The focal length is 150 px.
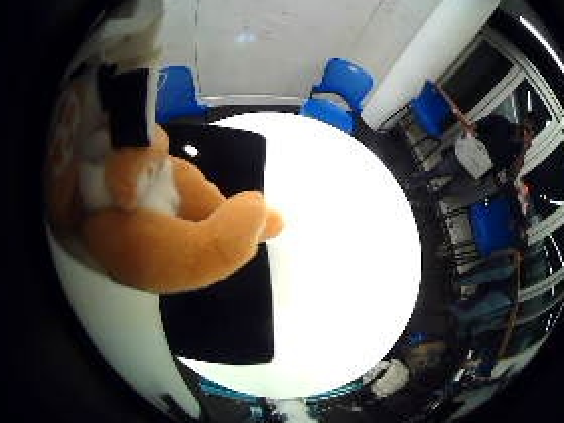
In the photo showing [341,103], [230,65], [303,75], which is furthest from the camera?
[341,103]

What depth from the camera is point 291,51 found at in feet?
3.149

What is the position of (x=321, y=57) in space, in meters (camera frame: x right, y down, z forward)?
(0.321, -1.589, 1.012)

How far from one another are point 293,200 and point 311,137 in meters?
0.297

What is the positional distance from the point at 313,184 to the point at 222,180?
308mm

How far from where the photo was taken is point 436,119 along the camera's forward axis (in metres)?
0.708

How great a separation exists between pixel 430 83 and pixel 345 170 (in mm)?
1397

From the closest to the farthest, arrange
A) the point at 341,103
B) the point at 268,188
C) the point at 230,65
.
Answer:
the point at 268,188
the point at 230,65
the point at 341,103

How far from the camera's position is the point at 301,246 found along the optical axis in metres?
0.447

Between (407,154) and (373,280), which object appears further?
(407,154)

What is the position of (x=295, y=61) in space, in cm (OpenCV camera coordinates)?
(4.6, -152.8, 107.6)

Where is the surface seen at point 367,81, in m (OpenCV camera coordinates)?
(0.651, -1.042, 0.788)

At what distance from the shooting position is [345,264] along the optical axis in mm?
443

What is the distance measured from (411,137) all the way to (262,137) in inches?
122.46

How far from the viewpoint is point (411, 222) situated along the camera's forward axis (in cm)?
51.2

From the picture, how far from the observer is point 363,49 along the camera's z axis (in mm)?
831

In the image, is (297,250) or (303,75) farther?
(303,75)

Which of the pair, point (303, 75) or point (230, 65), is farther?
point (303, 75)

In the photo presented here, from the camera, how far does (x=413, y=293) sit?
1.379ft

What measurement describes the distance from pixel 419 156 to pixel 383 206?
2451 mm

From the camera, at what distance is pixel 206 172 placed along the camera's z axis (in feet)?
1.000

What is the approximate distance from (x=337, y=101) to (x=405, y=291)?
7.366ft

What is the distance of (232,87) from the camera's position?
4.358ft
